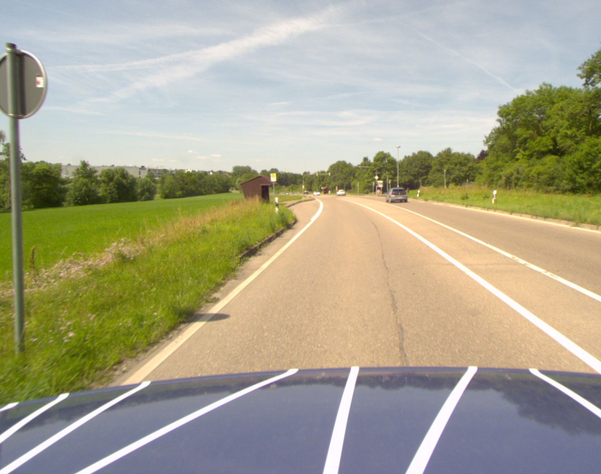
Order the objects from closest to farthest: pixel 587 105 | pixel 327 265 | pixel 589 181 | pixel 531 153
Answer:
1. pixel 327 265
2. pixel 589 181
3. pixel 587 105
4. pixel 531 153

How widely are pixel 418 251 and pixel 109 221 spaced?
32199 millimetres

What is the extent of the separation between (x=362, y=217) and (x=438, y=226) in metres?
6.77

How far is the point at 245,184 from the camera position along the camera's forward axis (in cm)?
3509

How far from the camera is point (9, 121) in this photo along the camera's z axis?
131 inches

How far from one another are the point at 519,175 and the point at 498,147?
353 inches

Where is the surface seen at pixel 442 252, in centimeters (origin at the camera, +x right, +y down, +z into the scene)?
(350, 38, 820)

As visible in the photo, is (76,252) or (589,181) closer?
(76,252)

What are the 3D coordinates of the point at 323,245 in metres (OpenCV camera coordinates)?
(0.77, 0.22, 10.54)

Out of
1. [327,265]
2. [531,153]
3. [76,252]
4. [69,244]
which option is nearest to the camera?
[327,265]

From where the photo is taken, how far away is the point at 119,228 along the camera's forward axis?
82.5 ft

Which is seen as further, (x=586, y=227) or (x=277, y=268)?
(x=586, y=227)

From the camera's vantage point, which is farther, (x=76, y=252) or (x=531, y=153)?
(x=531, y=153)

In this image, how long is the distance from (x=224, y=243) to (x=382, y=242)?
14.7 feet

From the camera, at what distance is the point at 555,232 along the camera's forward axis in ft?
32.8

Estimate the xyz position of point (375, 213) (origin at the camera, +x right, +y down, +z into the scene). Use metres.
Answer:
(4.89, -1.50, 21.77)

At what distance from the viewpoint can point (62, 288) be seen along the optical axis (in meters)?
6.27

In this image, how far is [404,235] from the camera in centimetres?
1140

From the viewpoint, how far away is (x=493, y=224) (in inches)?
505

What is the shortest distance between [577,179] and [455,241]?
701 inches

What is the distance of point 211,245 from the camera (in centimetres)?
879

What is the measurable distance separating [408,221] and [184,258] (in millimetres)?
10891

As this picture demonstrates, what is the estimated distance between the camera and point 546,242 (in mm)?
8521
